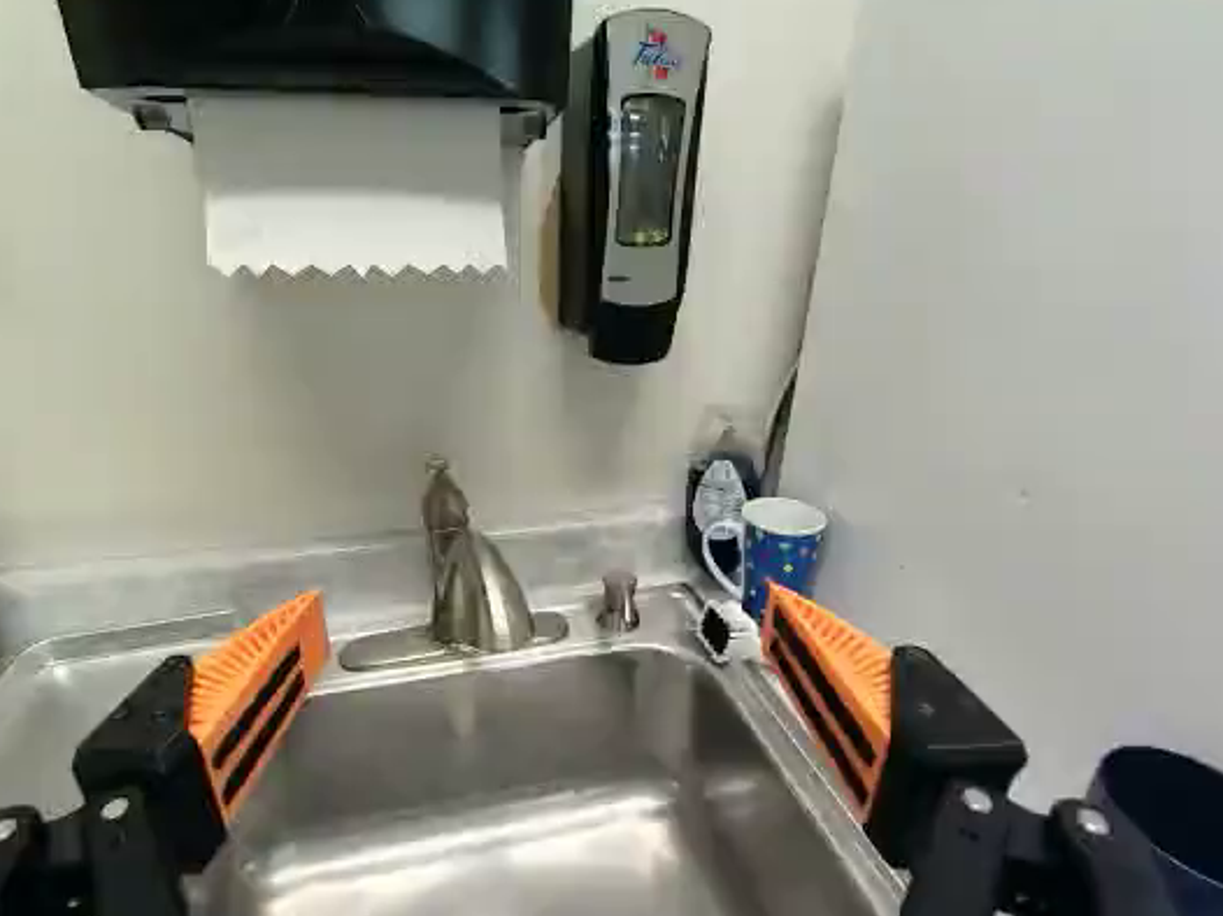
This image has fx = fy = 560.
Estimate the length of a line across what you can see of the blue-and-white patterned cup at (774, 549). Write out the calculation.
True span: about 14.3 cm
Edges: (722, 585), (825, 516)
Apparent span = sqrt((825 - 722)^2 + (585 - 516)^2) = 124 px
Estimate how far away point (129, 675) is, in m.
0.611
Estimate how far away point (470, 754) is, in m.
0.623
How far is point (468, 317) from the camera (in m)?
0.610
